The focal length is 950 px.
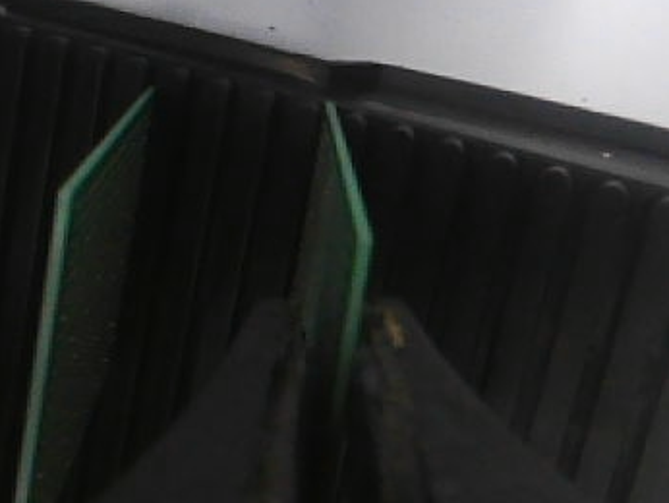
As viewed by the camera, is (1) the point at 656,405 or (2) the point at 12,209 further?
(2) the point at 12,209

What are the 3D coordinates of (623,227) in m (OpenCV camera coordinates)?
(0.049, -0.004, 0.161)

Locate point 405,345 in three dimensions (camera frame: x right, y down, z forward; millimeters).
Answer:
(8, 11, 113)

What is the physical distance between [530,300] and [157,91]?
0.266 feet

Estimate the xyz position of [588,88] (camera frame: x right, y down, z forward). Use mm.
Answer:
(52, -33, 192)

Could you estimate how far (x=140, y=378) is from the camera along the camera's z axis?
193 millimetres

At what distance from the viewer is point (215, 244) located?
18.4 cm

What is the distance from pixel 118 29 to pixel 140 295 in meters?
0.06

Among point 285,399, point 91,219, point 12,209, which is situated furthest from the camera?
point 12,209

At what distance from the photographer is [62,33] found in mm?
187

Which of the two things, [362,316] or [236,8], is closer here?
[362,316]

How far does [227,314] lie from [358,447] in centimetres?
8.8

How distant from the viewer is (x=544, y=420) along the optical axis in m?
0.17

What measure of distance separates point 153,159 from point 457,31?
69mm

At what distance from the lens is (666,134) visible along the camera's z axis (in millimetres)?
187

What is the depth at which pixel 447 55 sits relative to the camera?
200 mm

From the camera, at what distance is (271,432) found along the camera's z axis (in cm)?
9.2

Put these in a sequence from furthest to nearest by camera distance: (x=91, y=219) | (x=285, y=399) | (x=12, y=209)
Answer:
(x=12, y=209)
(x=91, y=219)
(x=285, y=399)

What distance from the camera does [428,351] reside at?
111mm

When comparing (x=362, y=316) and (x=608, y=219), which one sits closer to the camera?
(x=362, y=316)

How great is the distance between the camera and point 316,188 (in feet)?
0.55

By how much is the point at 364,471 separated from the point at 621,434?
3.37 inches

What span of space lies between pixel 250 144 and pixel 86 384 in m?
0.05
